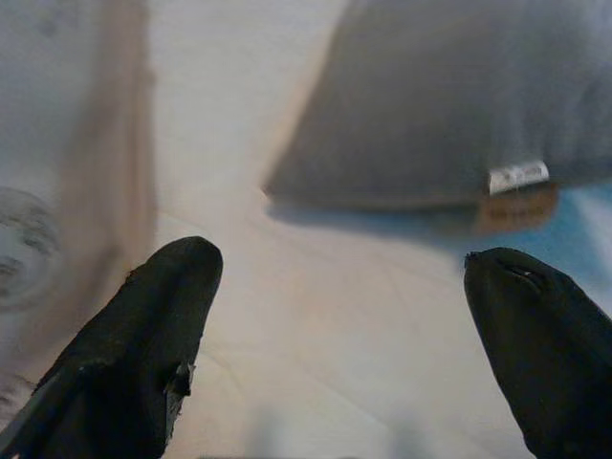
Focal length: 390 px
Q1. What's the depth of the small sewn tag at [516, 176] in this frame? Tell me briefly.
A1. 0.227 metres.

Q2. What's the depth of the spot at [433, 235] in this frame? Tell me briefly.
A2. 0.304 metres.

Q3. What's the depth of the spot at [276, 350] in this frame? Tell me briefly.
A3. 0.275 metres.

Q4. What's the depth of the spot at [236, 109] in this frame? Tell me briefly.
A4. 0.454 metres.

